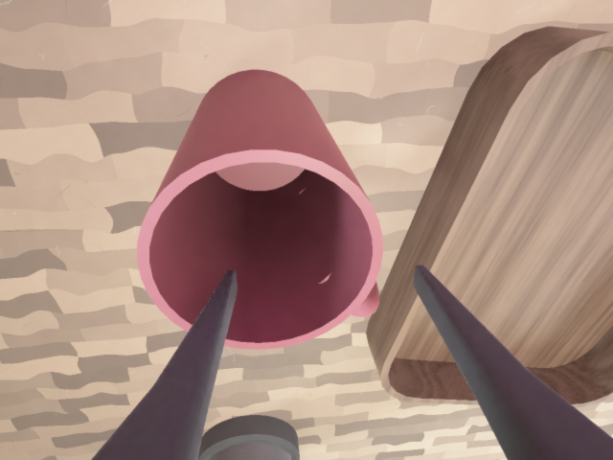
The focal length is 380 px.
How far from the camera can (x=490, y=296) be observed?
0.28 m

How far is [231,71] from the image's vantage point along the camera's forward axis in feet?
0.59

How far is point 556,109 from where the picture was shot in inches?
8.20

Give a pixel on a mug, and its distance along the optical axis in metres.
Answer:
(261, 218), 0.184 metres

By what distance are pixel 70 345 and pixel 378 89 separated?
10.18 inches

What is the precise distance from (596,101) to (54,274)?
32.9cm

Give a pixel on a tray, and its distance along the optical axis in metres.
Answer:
(515, 226), 0.248 metres

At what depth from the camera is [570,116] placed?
0.694 ft

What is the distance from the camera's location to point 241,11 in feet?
0.55

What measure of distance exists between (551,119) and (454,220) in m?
0.09

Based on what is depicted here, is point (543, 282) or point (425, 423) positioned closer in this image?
point (543, 282)

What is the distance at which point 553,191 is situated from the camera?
0.777 feet

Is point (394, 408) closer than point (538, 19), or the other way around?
point (538, 19)

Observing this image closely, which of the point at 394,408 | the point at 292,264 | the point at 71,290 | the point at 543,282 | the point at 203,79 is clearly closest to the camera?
the point at 292,264

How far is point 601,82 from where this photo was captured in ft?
0.67

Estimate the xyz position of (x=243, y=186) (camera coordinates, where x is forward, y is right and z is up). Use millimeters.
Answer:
(208, -35, 24)

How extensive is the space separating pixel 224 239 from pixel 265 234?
0.02 metres

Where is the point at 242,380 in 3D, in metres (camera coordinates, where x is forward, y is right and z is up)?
(0.299, -0.051, -0.120)

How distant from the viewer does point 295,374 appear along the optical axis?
30.3 centimetres
